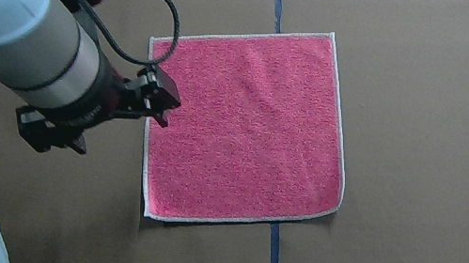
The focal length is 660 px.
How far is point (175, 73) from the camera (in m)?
0.850
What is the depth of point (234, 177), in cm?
80.2
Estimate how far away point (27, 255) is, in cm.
76.8
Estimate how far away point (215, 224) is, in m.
0.786
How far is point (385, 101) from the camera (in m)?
0.846
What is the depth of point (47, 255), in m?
0.770
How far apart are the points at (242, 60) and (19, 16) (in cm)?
44.0
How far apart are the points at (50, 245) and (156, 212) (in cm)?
12.9
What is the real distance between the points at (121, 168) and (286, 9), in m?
0.297
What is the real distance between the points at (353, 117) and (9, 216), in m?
0.433
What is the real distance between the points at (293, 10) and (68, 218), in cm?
38.7
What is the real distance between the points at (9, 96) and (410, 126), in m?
0.512
